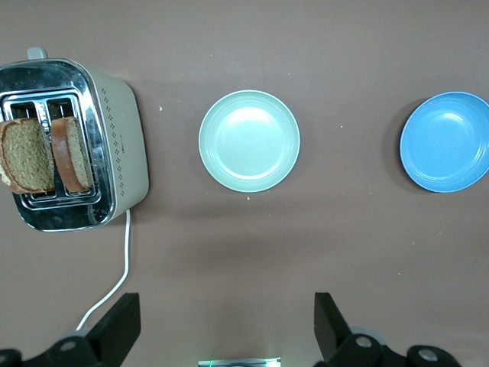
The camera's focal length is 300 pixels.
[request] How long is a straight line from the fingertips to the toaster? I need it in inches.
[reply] 16.4
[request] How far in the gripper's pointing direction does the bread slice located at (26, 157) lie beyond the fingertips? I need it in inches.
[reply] 10.1
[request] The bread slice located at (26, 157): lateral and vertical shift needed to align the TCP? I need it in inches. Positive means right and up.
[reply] (-11.8, 3.2)
